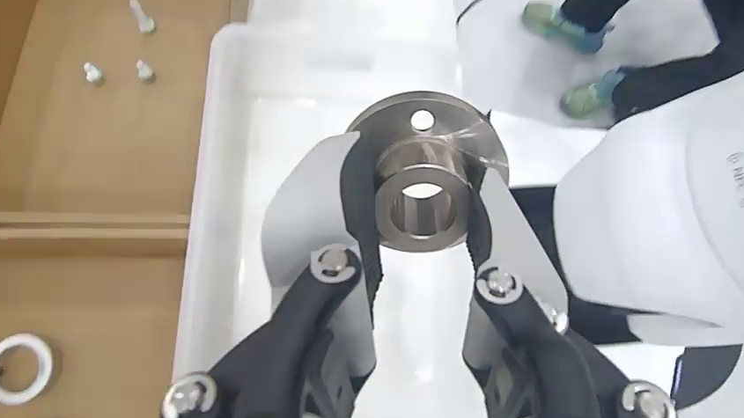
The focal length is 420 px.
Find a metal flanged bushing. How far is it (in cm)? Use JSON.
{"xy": [428, 143], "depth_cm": 13.0}
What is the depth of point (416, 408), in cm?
35.7
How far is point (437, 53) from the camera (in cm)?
35.9
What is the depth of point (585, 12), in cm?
125.2
